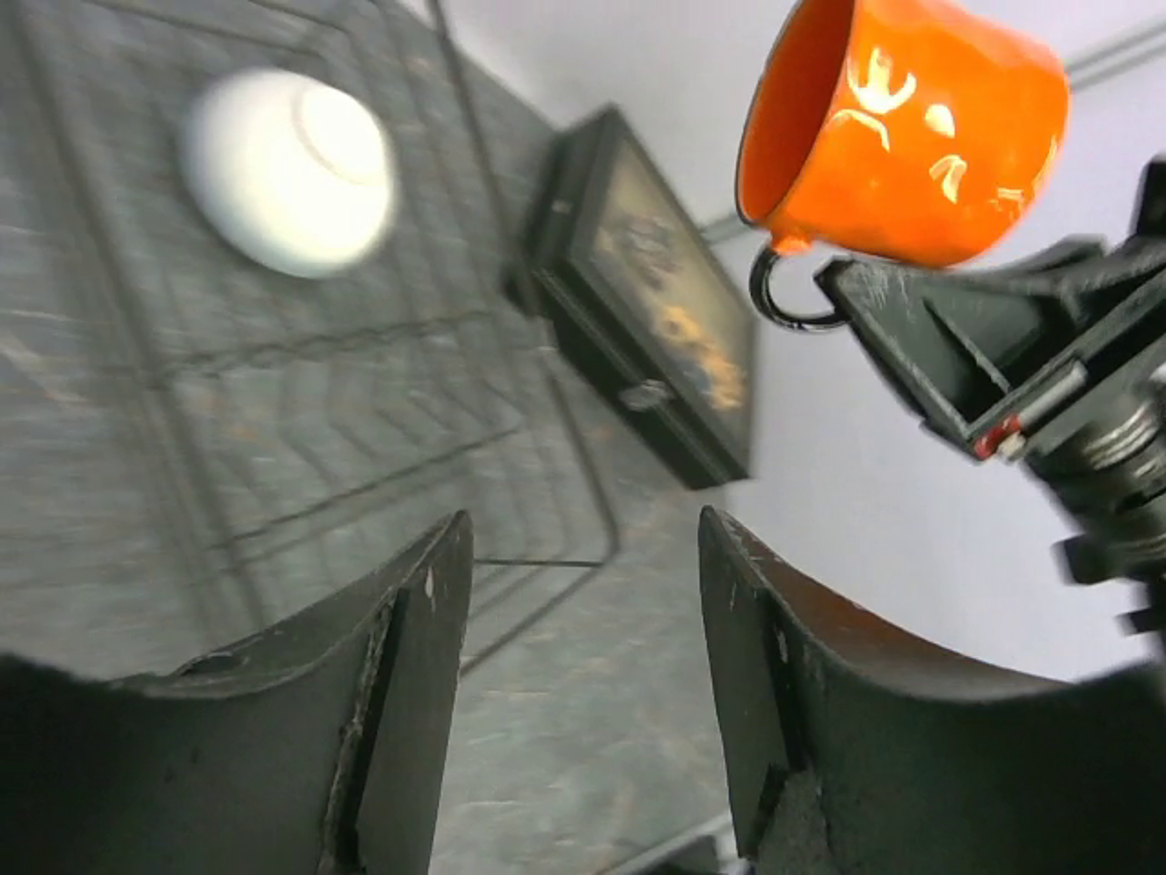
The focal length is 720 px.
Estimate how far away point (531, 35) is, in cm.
68.2
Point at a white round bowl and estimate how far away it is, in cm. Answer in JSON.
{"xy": [285, 155], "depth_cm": 36.8}
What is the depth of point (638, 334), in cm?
63.6
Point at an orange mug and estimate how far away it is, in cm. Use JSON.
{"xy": [904, 128], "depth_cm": 22.1}
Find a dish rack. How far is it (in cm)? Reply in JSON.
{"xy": [314, 420], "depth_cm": 43.5}
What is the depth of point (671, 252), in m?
0.752
